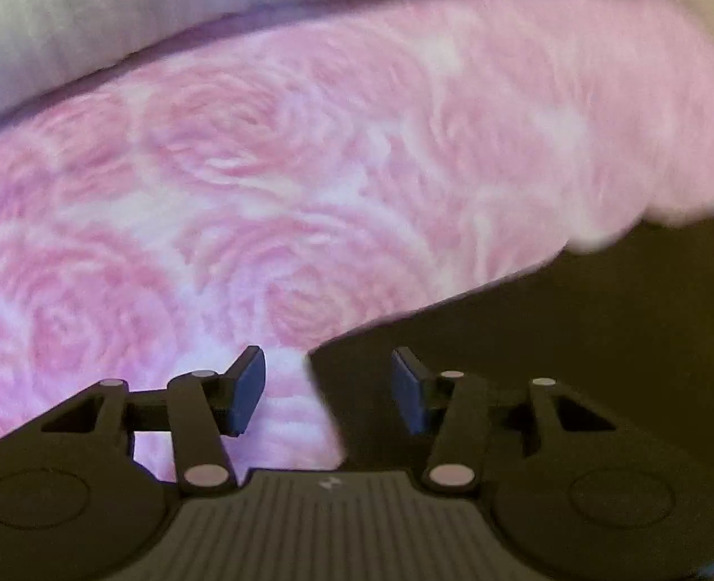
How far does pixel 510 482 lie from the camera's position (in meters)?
0.06

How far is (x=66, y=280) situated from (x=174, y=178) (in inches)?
3.27

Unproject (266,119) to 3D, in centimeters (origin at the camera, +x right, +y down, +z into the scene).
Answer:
(-5.3, -10.2, 23.0)

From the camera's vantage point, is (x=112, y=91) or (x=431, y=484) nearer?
(x=431, y=484)

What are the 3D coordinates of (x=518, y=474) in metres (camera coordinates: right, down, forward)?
(0.028, 0.031, 0.062)

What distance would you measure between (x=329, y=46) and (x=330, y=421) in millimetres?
251

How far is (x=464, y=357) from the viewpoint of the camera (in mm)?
208

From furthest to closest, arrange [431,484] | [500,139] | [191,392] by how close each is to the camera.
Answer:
[500,139] > [191,392] > [431,484]

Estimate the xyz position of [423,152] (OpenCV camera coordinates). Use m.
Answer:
(0.042, -0.085, 0.249)

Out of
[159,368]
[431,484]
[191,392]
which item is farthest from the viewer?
[159,368]

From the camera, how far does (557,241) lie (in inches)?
9.80

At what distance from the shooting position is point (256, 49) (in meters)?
0.25

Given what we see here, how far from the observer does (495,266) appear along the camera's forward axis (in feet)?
0.76

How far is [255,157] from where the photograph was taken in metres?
0.22

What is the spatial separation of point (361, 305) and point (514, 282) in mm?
94

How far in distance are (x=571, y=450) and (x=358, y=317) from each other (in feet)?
0.46

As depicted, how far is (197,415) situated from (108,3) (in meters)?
0.26

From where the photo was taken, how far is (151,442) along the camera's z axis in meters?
0.16

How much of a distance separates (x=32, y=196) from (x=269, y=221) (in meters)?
0.15

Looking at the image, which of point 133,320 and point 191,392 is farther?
point 133,320

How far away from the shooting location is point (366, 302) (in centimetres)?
20.4

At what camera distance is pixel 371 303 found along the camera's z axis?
0.20 metres

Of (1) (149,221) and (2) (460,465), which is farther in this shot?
(1) (149,221)
